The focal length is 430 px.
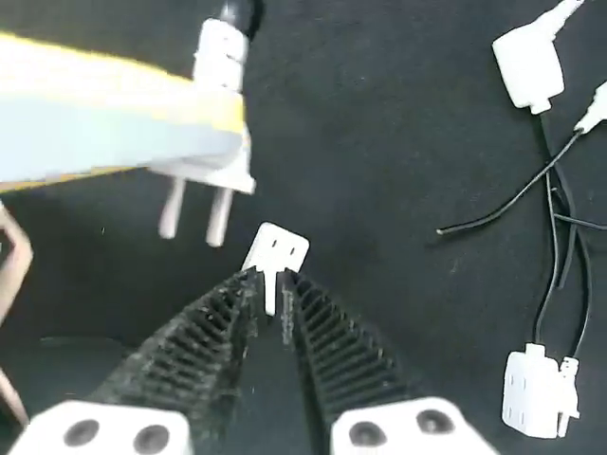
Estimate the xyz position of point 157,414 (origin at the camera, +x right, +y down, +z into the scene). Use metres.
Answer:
(-0.023, 0.032, 0.071)

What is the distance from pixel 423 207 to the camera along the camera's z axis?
288mm

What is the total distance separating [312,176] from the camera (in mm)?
276

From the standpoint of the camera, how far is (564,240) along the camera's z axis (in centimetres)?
30.4

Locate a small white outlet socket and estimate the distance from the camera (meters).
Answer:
(277, 248), 0.250 meters

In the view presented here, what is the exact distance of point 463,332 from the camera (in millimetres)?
292

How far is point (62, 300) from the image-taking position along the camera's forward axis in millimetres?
254

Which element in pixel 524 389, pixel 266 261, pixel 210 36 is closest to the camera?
pixel 210 36

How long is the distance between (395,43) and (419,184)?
0.094 meters

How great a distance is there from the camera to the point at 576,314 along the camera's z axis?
12.00 inches

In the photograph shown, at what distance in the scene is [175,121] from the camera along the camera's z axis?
0.079 metres

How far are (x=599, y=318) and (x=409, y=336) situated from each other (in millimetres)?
144

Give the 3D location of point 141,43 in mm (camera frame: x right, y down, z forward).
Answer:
(-94, -108, 260)

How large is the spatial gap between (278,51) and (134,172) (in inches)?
4.61

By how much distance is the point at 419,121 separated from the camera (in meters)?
0.287

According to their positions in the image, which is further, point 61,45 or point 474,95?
point 474,95

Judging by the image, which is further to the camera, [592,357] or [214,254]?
[592,357]

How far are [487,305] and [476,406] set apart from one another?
0.069 m
